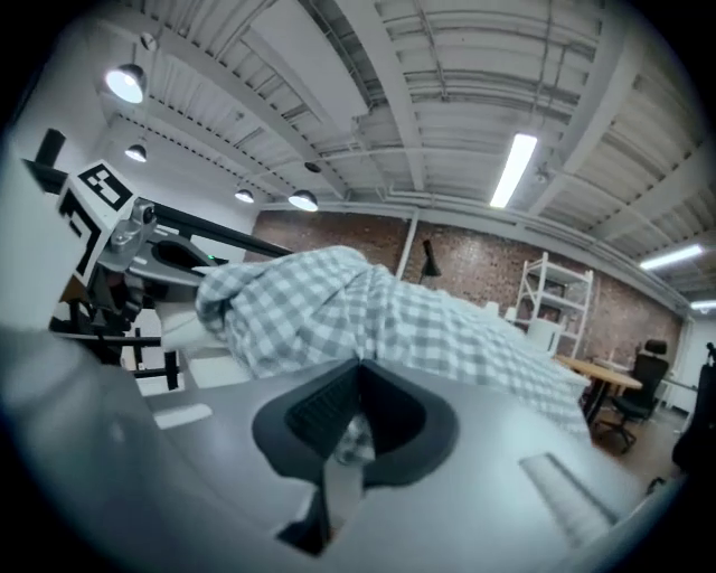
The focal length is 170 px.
distance camera to the surface at (303, 203): 8.7 feet
distance camera to the surface at (317, 188): 13.6 feet
distance camera to the surface at (233, 172): 12.9 feet
distance camera to the surface at (344, 194): 12.2 feet
